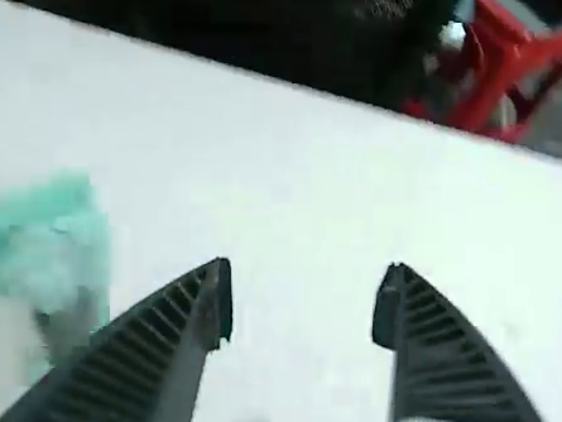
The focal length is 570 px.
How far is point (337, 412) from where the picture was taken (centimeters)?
I'd say 35.1 cm.
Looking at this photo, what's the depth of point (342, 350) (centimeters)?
Its depth is about 37.0 cm.
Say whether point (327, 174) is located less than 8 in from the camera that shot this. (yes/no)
No.
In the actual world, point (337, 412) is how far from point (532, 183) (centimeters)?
They're about 25.9 cm apart.
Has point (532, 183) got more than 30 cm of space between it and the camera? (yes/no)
Yes.
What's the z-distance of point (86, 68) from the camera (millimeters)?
447 mm, roughly.
